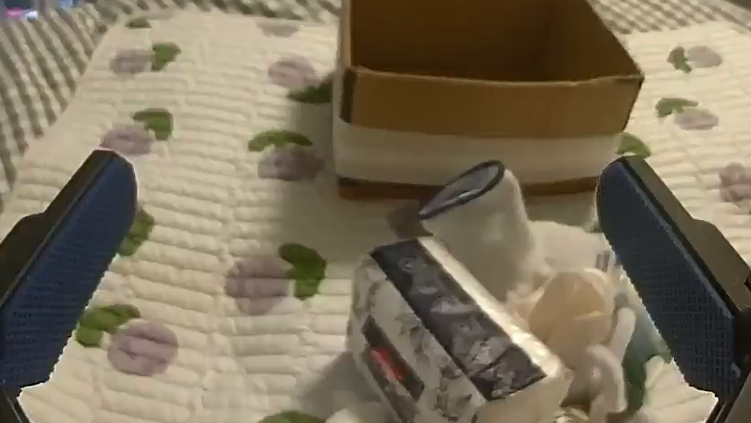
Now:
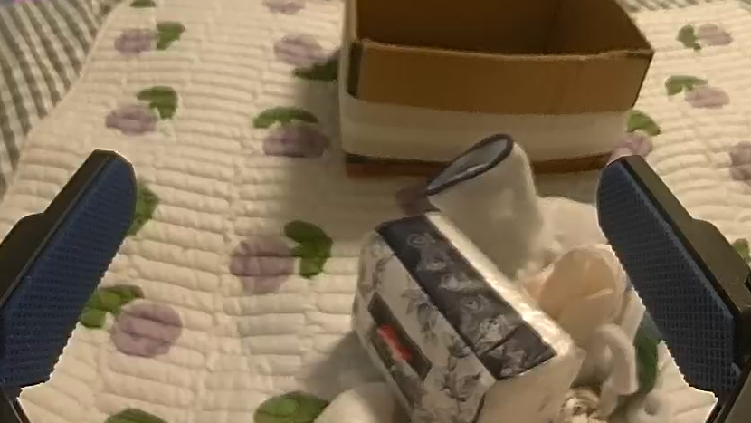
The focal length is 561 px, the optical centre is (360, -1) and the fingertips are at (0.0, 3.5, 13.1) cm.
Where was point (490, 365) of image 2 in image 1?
[482, 386]
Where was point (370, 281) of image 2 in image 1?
[364, 304]
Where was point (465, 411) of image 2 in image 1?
out of view
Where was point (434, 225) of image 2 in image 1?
[427, 250]
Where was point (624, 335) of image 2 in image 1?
[613, 356]
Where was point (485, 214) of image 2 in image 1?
[476, 238]
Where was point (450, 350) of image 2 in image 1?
[442, 371]
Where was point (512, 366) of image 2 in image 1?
[503, 387]
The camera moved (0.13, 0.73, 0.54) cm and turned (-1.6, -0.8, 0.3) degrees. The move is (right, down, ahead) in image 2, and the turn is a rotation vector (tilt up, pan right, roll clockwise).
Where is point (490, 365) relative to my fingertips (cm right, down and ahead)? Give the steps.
Same point in image 1: (482, 386)
Lens distortion: too large to triangulate
Depth by eye ≈ 17.9 cm
Right of the camera ≈ 5.0 cm
Down from the camera ≈ 14.1 cm
From the fingertips = (right, down, depth) - fingertips = (5.0, 14.1, 17.9) - (0.0, 3.5, 13.1) = (5.0, 10.6, 4.8) cm
Between the fingers? no
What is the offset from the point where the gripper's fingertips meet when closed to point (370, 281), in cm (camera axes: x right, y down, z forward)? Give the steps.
Same point in image 1: (364, 304)
Lens distortion: too large to triangulate
Depth by eye ≈ 25.0 cm
Right of the camera ≈ 0.5 cm
Down from the camera ≈ 13.8 cm
From the fingertips = (right, down, depth) - fingertips = (0.5, 13.8, 25.0) - (0.0, 3.5, 13.1) = (0.5, 10.3, 11.9) cm
Between the fingers? no
